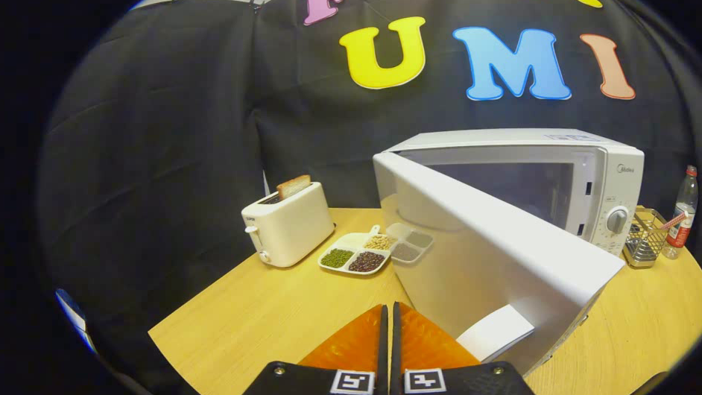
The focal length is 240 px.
> how far between the white toaster at (288, 223) and the round wooden table at (259, 311)
Spell it out.
Nine inches
> how far between the point at (244, 76) and the point at (375, 350)
Spell it out.
Forty-three inches
> how far between the point at (548, 74) and the point at (197, 191)
Spell it out.
Forty-eight inches
> how far between the point at (243, 254) and the point at (389, 144)
Spell it out.
Twenty-nine inches
> What's the range from the camera to the round wooden table at (259, 311)? Spell it out.
Sixteen inches
> In this picture, how far from the camera is the white toaster at (288, 223)? Spell it out.
Twenty-one inches
